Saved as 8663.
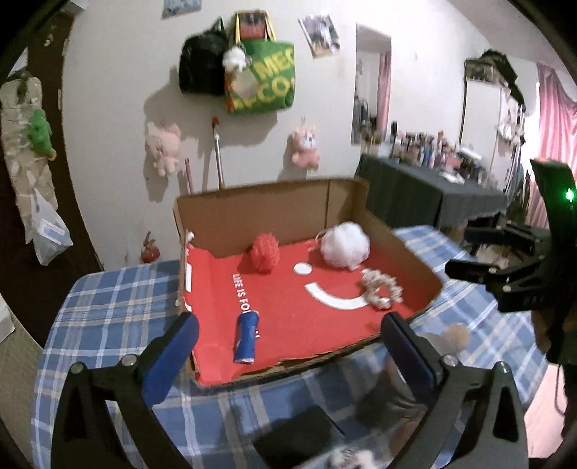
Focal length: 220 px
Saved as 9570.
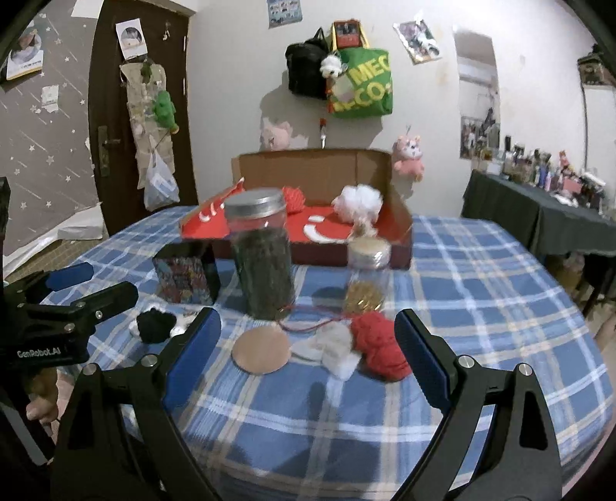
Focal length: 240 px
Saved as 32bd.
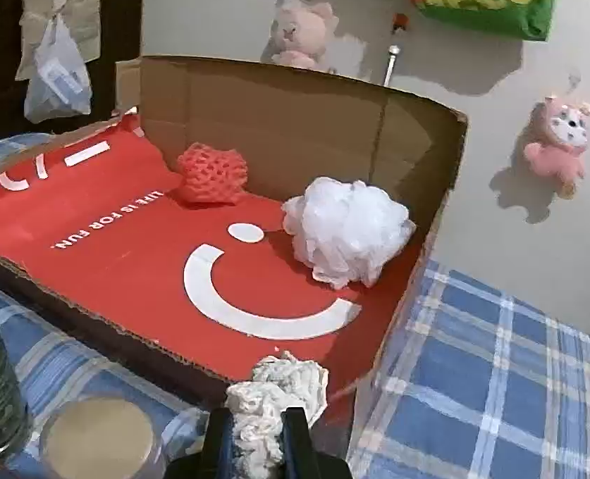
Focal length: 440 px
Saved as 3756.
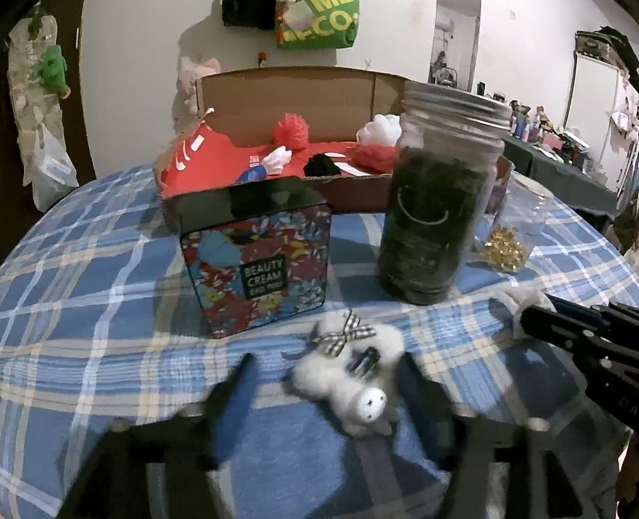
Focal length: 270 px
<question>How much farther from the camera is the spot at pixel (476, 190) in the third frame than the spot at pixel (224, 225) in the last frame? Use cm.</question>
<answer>106.0 cm</answer>
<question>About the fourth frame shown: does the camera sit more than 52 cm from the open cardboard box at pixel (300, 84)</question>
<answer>no</answer>
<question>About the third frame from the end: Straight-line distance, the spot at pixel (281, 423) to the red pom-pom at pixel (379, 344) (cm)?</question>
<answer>9.7 cm</answer>
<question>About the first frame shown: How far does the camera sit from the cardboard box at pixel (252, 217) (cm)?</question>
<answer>39.4 cm</answer>
